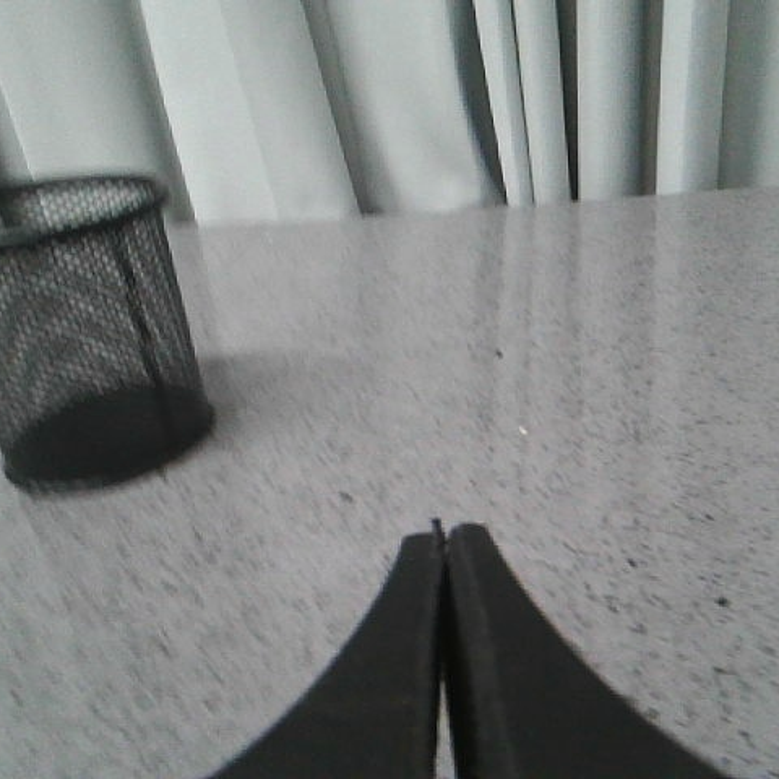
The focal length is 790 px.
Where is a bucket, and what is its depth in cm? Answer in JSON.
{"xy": [68, 325], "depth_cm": 27.1}
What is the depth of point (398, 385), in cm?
35.2
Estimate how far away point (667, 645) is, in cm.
20.6
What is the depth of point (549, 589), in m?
0.23
